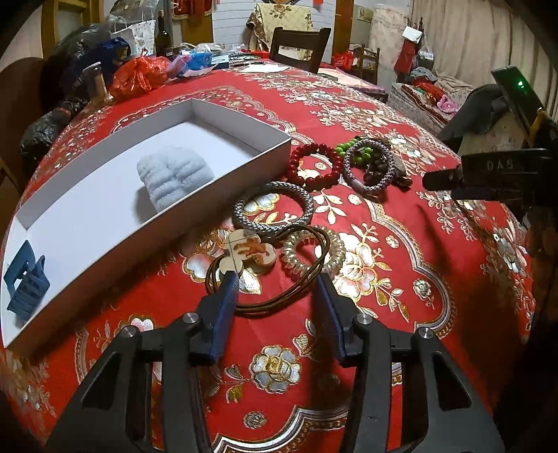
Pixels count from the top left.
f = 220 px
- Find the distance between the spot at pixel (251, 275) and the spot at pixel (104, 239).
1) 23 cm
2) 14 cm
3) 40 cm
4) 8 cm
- 2) 14 cm
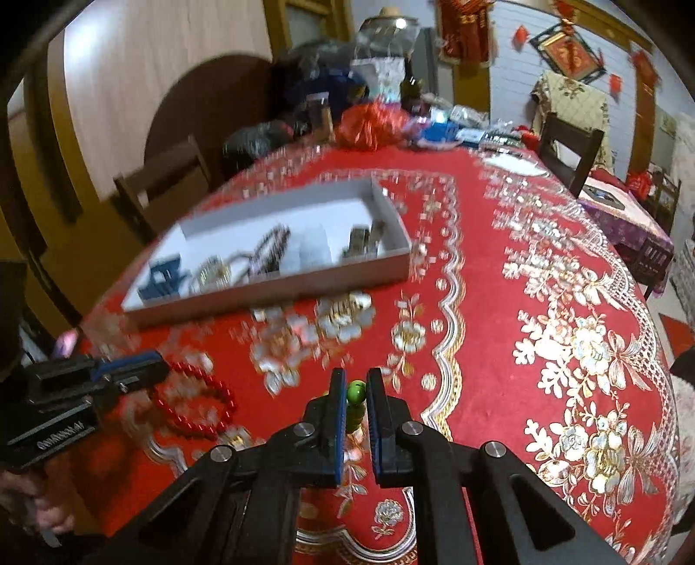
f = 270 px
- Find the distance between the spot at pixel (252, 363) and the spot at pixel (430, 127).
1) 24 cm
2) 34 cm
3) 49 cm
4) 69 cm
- 4) 69 cm
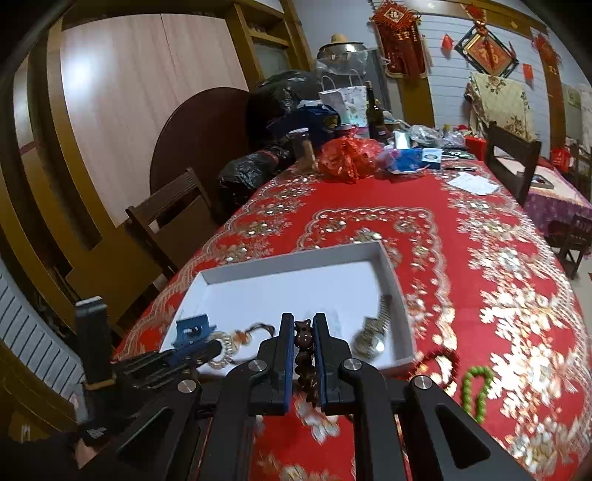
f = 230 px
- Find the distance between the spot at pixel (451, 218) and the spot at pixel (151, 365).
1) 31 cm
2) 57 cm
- 2) 57 cm
